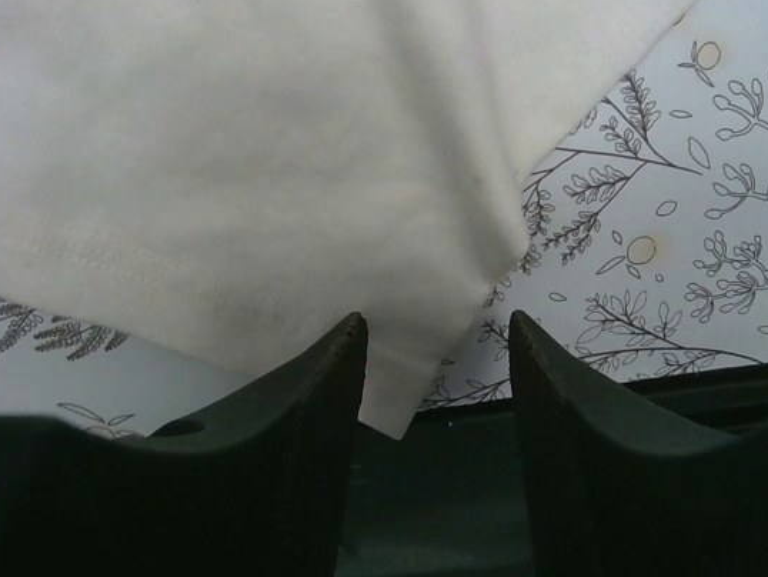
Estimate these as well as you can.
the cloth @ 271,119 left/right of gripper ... left
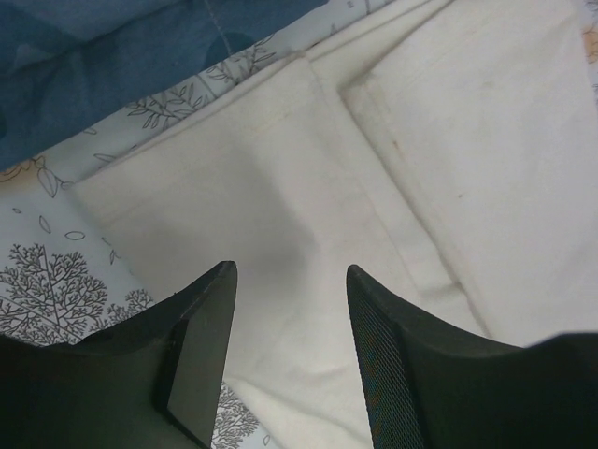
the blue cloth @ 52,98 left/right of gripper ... left
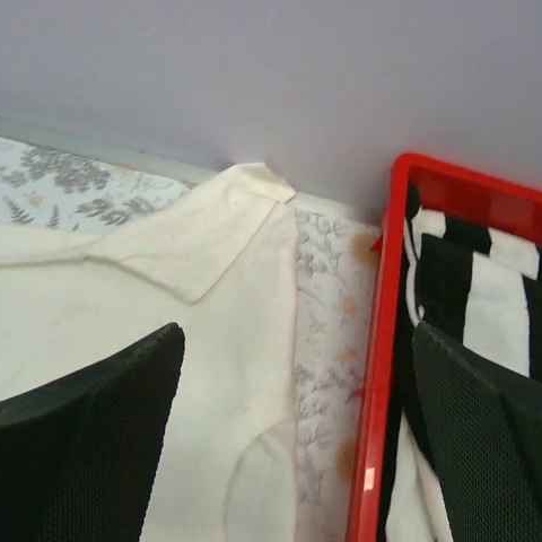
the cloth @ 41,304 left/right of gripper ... left
